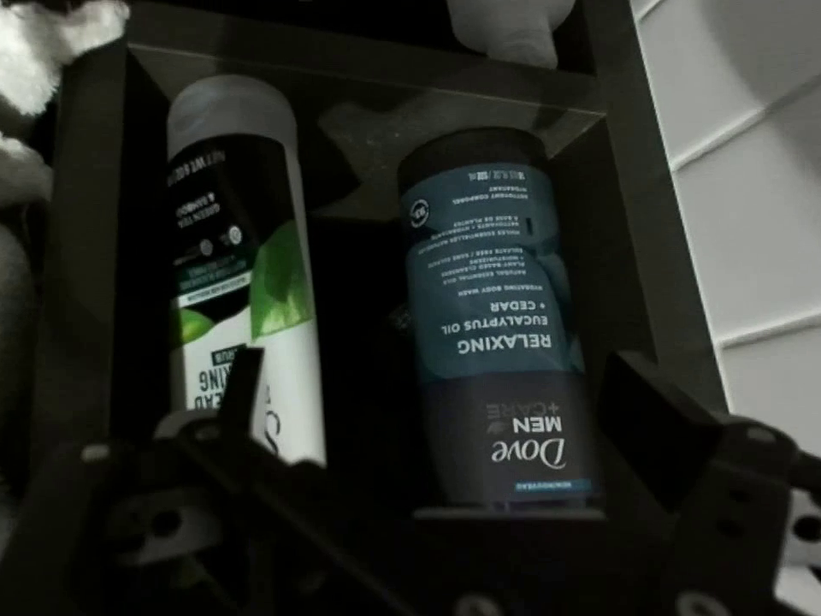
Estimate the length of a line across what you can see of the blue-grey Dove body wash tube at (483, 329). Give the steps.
Physical span ≈ 5.8 cm
Opposite edges: (414, 340), (570, 316)
Span in pixels = √((570 - 414)² + (340 - 316)²) = 158 px
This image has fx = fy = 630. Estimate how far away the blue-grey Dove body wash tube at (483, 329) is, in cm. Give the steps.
Distance from the camera = focal length · physical span / span in pixels = 630 · 5.8 / 158 = 23.1 cm
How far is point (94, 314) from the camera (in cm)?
17.5
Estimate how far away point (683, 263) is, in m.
0.23
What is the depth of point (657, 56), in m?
0.25
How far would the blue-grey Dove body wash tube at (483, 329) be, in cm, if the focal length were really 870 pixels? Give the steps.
Distance from the camera = focal length · physical span / span in pixels = 870 · 5.8 / 158 = 31.9 cm
